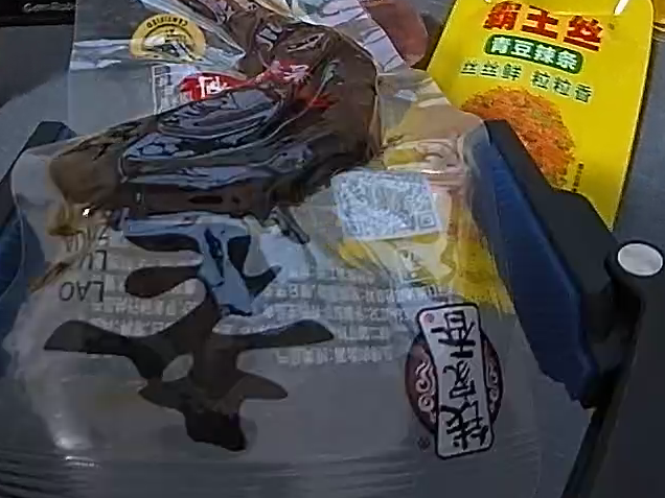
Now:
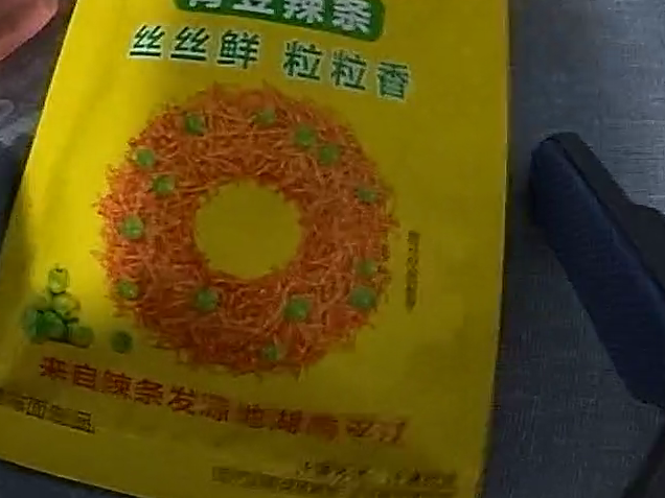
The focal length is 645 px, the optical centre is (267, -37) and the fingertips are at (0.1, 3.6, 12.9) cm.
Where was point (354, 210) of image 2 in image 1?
[554, 150]
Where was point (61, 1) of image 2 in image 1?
[427, 47]
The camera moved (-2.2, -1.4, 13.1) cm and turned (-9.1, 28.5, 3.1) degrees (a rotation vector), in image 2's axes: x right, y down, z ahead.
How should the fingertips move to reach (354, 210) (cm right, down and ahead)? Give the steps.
In image 1: (554, 150)
Lens distortion: too large to triangulate
Estimated depth ≈ 9.5 cm
Right of the camera ≈ 1.4 cm
Down from the camera ≈ 3.9 cm
From the fingertips = (right, down, depth) − fingertips = (1.4, 3.9, 9.5) − (0.1, 3.6, 12.9) = (1.3, 0.3, -3.4) cm
Is that point where the fingertips would close? maybe
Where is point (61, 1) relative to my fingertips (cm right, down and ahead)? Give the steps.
In image 1: (427, 47)
Lens distortion: too large to triangulate
Estimated depth ≈ 13.9 cm
Right of the camera ≈ -4.6 cm
Down from the camera ≈ 0.9 cm
From the fingertips = (right, down, depth) − fingertips = (-4.6, 0.9, 13.9) − (0.1, 3.6, 12.9) = (-4.7, -2.7, 1.0) cm
Is that point where the fingertips would close? no
